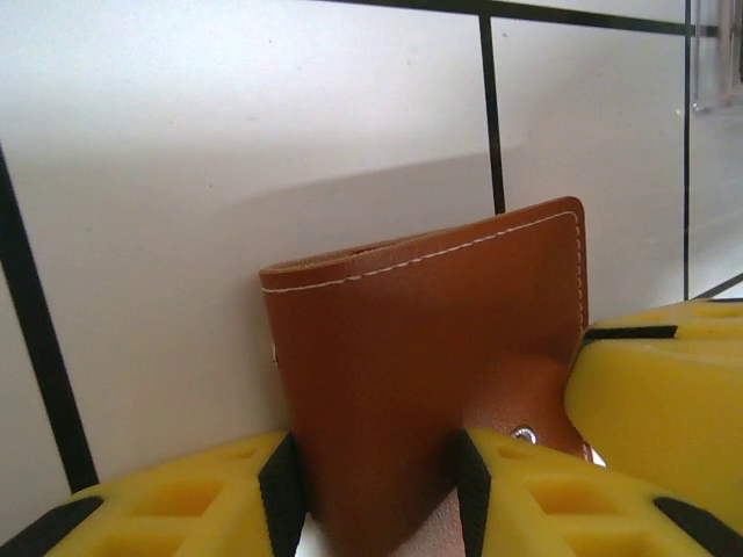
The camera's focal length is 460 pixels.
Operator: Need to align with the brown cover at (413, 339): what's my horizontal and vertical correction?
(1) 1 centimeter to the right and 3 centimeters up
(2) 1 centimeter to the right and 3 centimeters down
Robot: (1)
